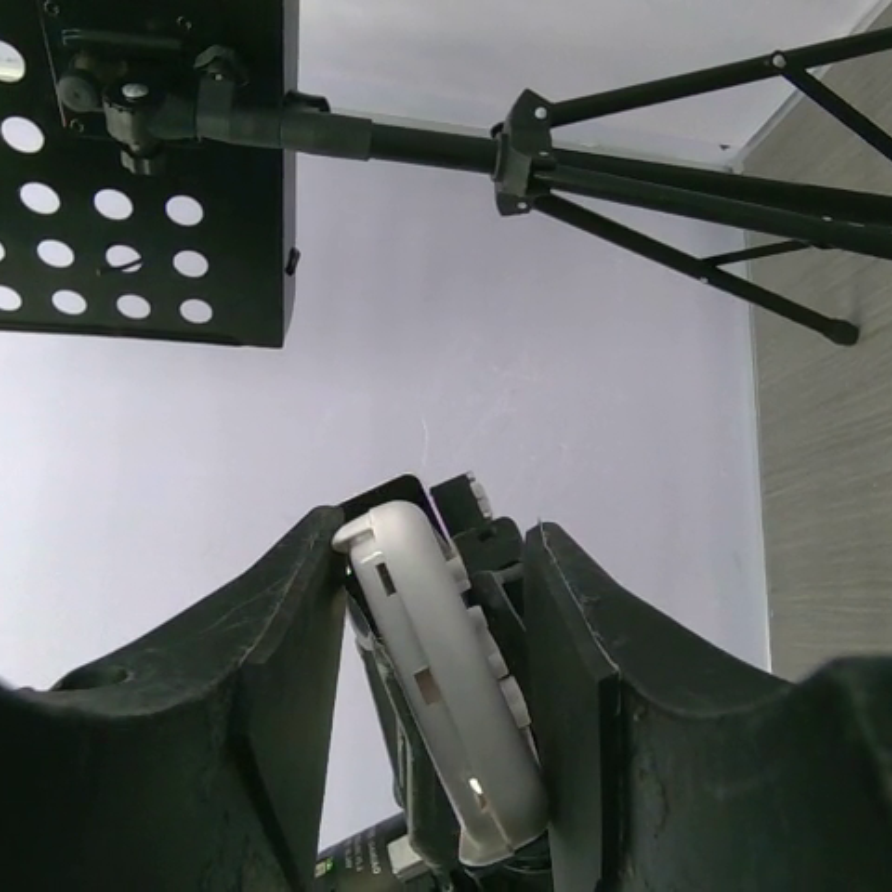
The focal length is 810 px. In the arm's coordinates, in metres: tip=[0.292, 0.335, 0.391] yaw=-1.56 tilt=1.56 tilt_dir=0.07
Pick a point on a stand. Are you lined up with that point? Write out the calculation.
Stand: at (777, 186)
Where the gripper would land if lowered straight down: right of the image
Error right in the image: about -0.115 m
Error up in the image: about 0.311 m
Image right, in the arm's axes = (cos(yaw), sin(yaw)) = (cos(-1.56), sin(-1.56)) = (0.011, -1.000)
Image up, in the arm's axes = (-sin(yaw), cos(yaw)) = (1.000, 0.011)
Move = error right * image right + error up * image up = -0.115 * (0.011, -1.000) + 0.311 * (1.000, 0.011) = (0.310, 0.118) m
Target = tip + move = (0.292, 0.335) + (0.310, 0.118) = (0.602, 0.453) m
Length of the move = sqrt(0.310^2 + 0.118^2) = 0.332 m
Lined up (within 0.02 m)? 0.332 >= 0.02, so no
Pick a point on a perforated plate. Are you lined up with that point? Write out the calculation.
Perforated plate: at (34, 168)
Where the gripper would land if lowered straight down: right of the image
Error right in the image: about -0.189 m
Error up in the image: about 0.337 m
Image right, in the arm's axes = (cos(yaw), sin(yaw)) = (cos(-1.56), sin(-1.56)) = (0.011, -1.000)
Image up, in the arm's axes = (-sin(yaw), cos(yaw)) = (1.000, 0.011)
Move = error right * image right + error up * image up = -0.189 * (0.011, -1.000) + 0.337 * (1.000, 0.011) = (0.335, 0.193) m
Target = tip + move = (0.292, 0.335) + (0.335, 0.193) = (0.627, 0.528) m
Length of the move = sqrt(0.335^2 + 0.193^2) = 0.387 m
Lined up (within 0.02 m)? 0.387 >= 0.02, so no
